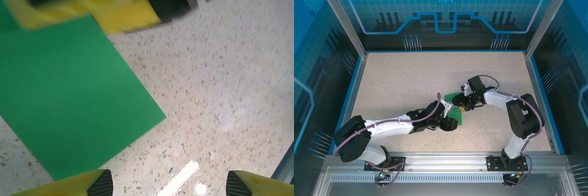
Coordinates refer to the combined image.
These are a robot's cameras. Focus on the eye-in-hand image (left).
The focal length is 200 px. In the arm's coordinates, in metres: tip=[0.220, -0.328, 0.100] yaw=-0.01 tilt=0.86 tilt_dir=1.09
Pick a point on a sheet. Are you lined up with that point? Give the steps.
Sheet: pixel (68, 101)
Spot straight below the gripper: (120, 171)
Offset right in the picture ≈ -0.047 m
Offset up in the picture ≈ 0.055 m
Picture right, in the arm's axes = (cos(yaw), sin(yaw)) = (cos(-0.01), sin(-0.01)) = (1.000, -0.010)
Picture up, in the arm's axes = (-sin(yaw), cos(yaw)) = (0.010, 1.000)
Move = offset right · picture right + offset up · picture up = -0.047 · (1.000, -0.010) + 0.055 · (0.010, 1.000) = (-0.046, 0.055) m
New position = tip + move = (0.220, -0.328) + (-0.046, 0.055) = (0.174, -0.273) m
Length of the move = √((-0.046)² + 0.055²) = 0.072 m
Lined up (within 0.02 m)? 0.072 ≥ 0.02, so no
